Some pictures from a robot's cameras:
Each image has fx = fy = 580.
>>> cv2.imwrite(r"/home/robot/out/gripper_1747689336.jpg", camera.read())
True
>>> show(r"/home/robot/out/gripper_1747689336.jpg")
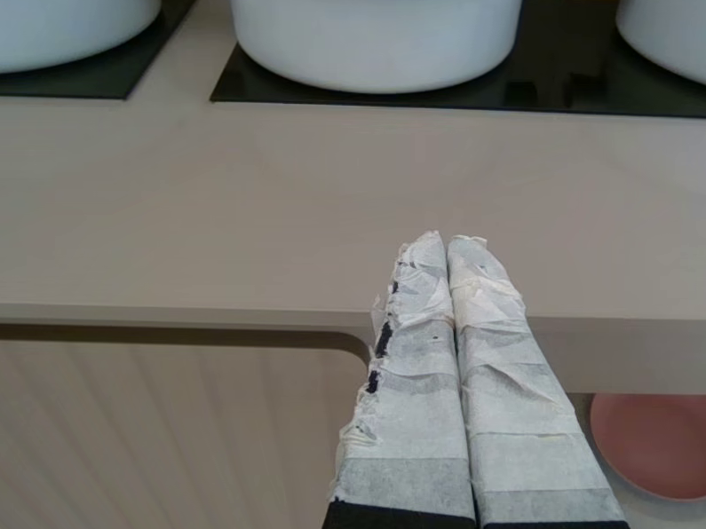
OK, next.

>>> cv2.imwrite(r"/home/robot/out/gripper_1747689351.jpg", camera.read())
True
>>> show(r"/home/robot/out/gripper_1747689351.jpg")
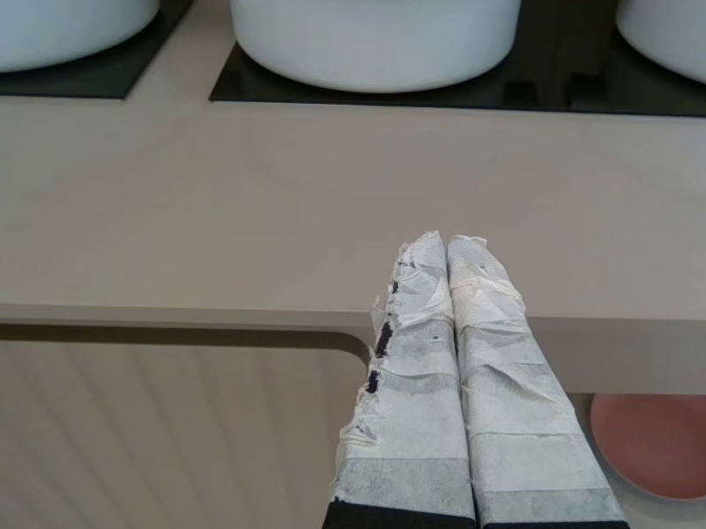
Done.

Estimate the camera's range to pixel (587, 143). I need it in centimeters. 52.0 cm
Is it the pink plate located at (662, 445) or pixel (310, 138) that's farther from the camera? the pink plate located at (662, 445)
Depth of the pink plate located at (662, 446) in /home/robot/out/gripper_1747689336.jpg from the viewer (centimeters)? 73.7 cm
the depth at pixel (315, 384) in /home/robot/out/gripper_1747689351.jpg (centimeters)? 41.9 cm
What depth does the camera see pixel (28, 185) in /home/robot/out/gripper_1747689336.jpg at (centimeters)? 48.9 cm
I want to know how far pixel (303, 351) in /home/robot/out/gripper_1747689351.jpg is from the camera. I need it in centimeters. 39.4 cm
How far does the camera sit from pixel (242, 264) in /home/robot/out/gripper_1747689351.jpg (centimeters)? 41.3 cm
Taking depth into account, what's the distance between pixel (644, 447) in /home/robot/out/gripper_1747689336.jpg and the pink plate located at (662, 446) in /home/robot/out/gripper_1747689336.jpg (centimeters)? 2.7 cm
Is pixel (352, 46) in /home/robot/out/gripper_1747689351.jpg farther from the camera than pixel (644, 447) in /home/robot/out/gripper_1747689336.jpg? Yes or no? no
